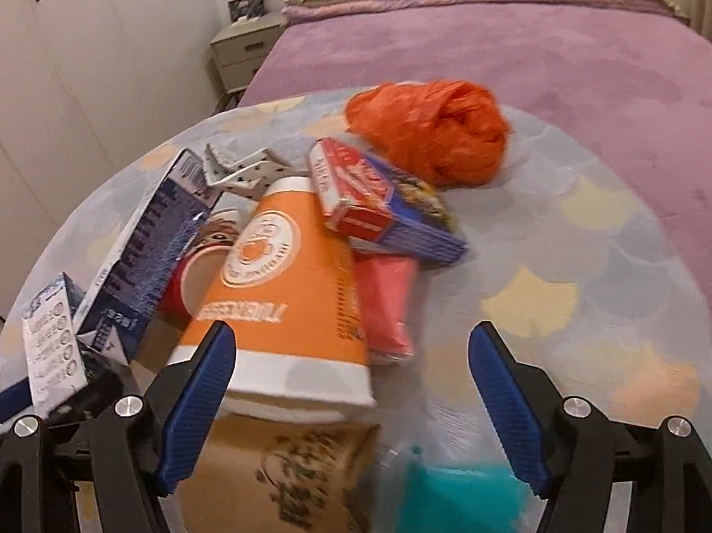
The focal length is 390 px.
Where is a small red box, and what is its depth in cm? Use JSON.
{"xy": [350, 188], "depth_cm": 18.3}
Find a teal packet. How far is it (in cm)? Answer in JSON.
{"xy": [453, 511], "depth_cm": 11.5}
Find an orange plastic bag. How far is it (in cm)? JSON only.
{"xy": [431, 133], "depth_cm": 24.6}
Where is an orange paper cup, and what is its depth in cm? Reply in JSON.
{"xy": [285, 289], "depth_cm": 15.7}
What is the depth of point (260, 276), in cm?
16.3
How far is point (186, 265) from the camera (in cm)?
20.5
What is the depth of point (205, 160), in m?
0.22
